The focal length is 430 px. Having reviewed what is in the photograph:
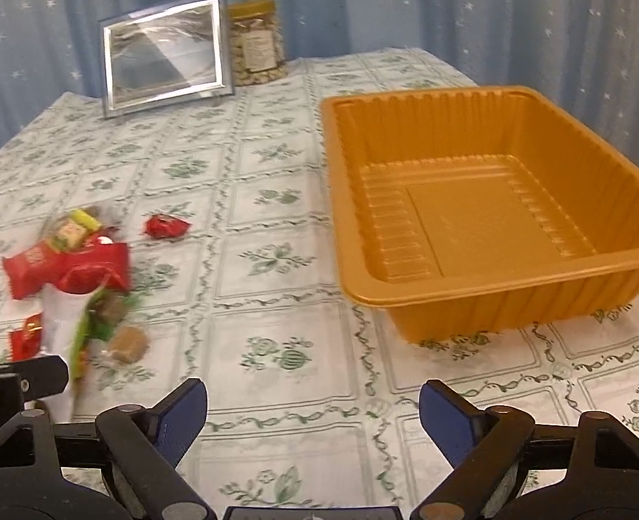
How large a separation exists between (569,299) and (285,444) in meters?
0.165

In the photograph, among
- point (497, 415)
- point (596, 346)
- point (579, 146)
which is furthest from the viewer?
point (579, 146)

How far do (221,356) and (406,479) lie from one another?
0.124 m

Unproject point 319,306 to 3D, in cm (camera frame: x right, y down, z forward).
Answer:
(0.0, 2.8, 26.7)

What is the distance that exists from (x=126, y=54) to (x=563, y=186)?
62.1cm

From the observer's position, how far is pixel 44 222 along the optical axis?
404mm

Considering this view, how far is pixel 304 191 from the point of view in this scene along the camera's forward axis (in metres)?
0.379

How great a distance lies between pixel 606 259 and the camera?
7.00 inches

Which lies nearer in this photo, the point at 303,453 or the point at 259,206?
the point at 303,453

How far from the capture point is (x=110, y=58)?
1.916 ft

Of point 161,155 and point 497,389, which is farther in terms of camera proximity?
point 161,155

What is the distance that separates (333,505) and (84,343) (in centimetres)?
17.9

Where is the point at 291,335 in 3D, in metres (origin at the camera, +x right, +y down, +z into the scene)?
(-0.016, 0.043, 0.250)

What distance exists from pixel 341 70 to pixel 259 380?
0.588 m

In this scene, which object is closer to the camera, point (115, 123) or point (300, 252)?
point (300, 252)

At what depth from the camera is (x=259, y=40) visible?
0.635 m

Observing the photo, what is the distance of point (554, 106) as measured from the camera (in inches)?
13.10

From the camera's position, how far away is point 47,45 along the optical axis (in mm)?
727

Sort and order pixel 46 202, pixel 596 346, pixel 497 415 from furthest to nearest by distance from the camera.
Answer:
pixel 46 202, pixel 596 346, pixel 497 415

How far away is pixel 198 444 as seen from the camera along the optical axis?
0.199 metres

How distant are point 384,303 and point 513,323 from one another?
0.095 m

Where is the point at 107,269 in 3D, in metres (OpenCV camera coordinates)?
(-0.150, 0.006, 0.286)

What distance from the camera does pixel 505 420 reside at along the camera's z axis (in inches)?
3.30
